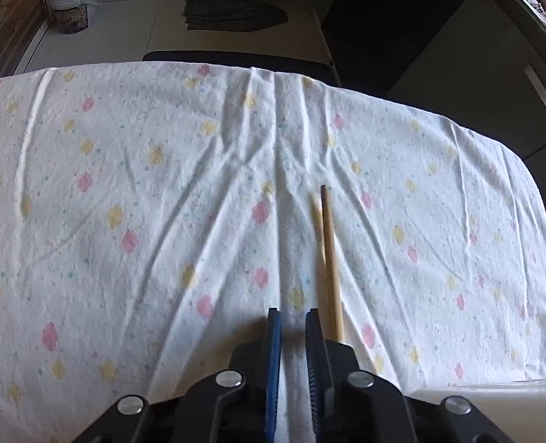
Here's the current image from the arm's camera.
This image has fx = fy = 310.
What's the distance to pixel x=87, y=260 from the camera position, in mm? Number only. 117
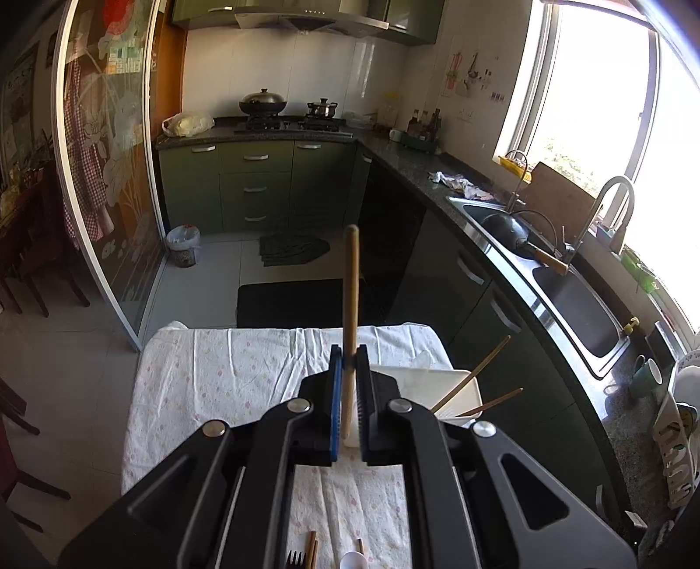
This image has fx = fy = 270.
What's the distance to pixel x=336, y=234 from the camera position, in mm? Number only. 2072
